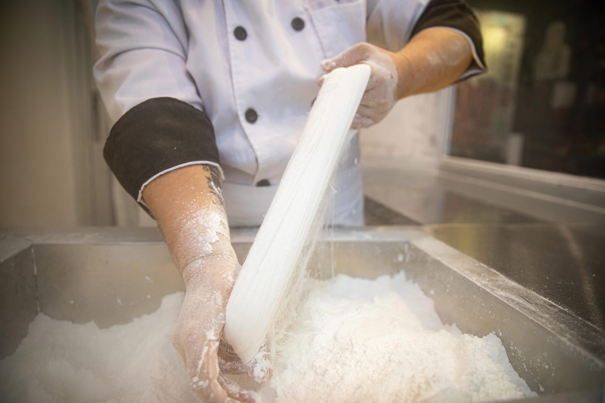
depth reading for the white dough rope:
0.485 m
